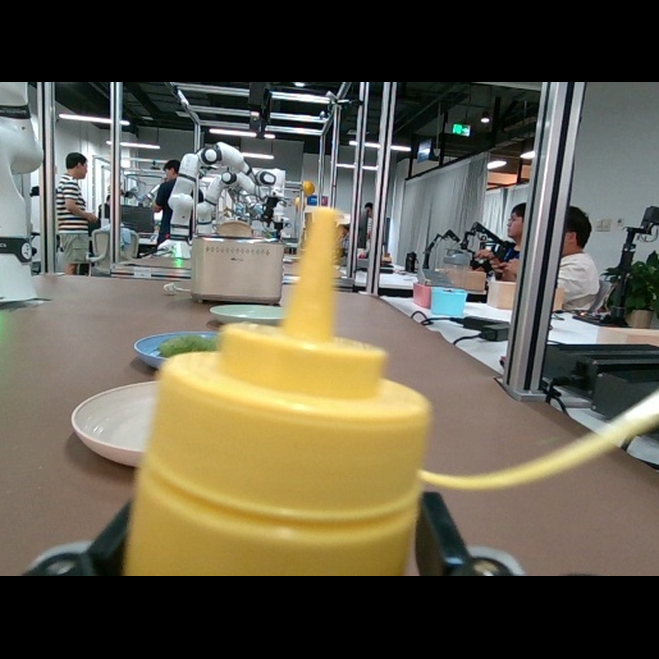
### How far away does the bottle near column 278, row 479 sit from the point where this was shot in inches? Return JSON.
{"estimate_in": 3.6}

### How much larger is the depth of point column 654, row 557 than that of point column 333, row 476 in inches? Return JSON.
{"estimate_in": 9.6}

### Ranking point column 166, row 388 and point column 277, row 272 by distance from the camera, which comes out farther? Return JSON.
{"estimate": "point column 277, row 272"}

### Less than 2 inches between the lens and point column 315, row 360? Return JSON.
{"estimate": false}

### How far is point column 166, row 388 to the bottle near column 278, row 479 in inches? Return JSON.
{"estimate_in": 1.2}

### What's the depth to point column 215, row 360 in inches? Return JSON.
{"estimate_in": 4.4}

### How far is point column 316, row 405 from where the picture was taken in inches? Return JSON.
{"estimate_in": 3.7}

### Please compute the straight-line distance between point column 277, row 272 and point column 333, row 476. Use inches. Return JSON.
{"estimate_in": 50.2}

